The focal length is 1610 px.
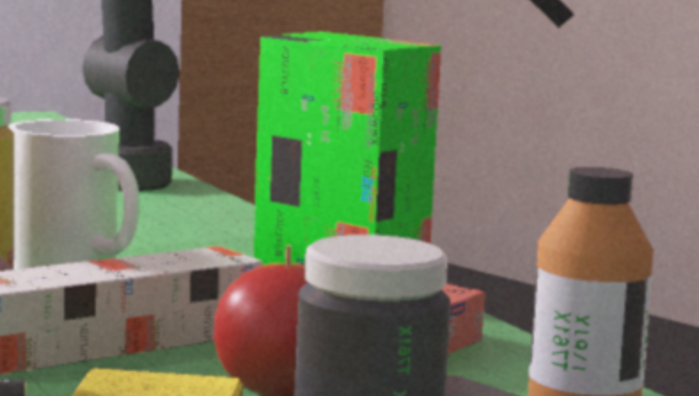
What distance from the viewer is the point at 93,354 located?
2.734ft

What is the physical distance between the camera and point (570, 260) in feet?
2.50

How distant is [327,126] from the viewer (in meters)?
0.98

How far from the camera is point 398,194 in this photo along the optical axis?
0.98 m

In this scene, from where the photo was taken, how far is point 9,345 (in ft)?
2.63

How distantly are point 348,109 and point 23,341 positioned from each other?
0.26 metres

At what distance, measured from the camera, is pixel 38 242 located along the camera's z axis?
3.263ft

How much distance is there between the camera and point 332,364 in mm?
652

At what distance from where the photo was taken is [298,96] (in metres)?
0.99

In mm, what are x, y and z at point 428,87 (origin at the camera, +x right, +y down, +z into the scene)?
(48, -68, 991)

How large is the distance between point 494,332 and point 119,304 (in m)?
0.22

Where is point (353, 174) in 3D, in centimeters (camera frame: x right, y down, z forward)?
(0.3, -1.4, 97.4)
